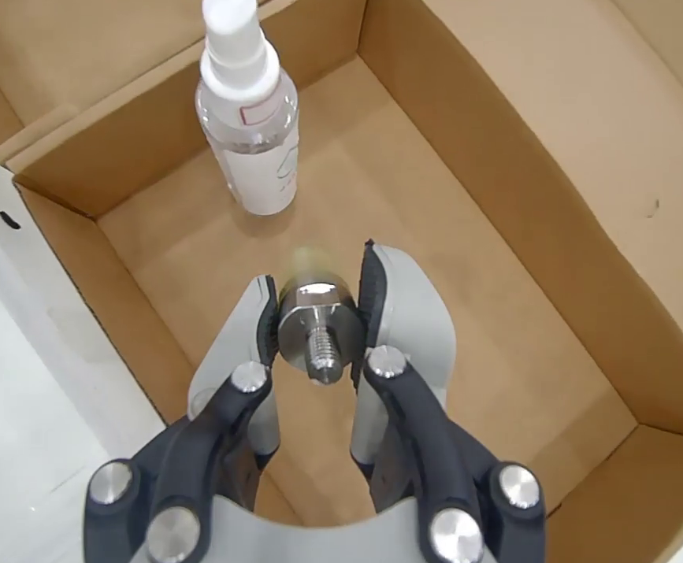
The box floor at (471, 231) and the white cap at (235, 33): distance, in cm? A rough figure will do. about 18 centimetres
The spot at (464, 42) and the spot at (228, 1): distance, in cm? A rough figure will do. about 13 centimetres
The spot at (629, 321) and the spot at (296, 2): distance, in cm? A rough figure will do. about 24 centimetres
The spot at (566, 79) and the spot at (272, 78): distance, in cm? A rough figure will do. about 18 centimetres
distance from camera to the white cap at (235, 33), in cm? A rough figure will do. about 10 centimetres
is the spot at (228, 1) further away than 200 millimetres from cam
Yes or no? no
